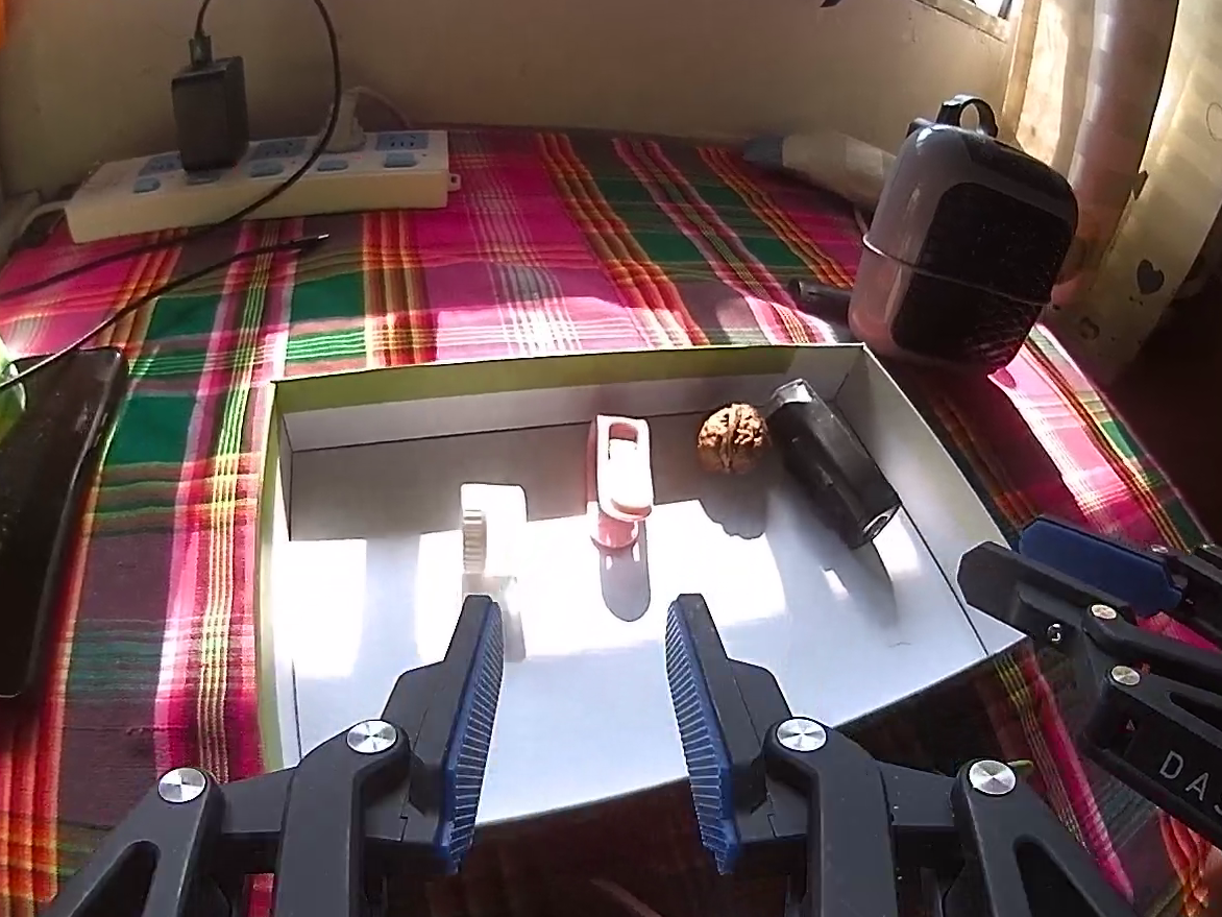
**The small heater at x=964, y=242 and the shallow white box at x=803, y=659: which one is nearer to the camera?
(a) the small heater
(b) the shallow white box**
b

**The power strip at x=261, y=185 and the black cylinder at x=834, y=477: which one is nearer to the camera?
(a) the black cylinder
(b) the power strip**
a

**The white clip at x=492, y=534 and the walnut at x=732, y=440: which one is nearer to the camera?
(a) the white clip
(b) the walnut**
a

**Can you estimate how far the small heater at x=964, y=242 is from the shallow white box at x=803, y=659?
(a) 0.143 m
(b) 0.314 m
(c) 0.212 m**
c

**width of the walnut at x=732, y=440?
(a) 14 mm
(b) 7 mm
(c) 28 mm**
c

